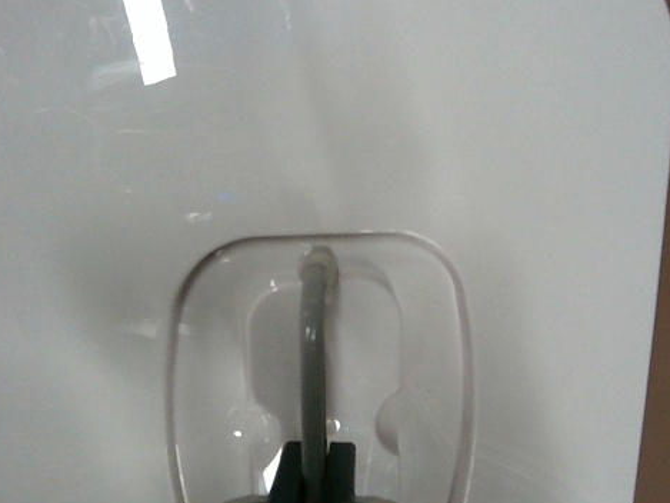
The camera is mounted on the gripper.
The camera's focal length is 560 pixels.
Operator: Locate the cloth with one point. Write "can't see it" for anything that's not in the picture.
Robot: can't see it
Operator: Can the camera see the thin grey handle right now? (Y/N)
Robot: Y
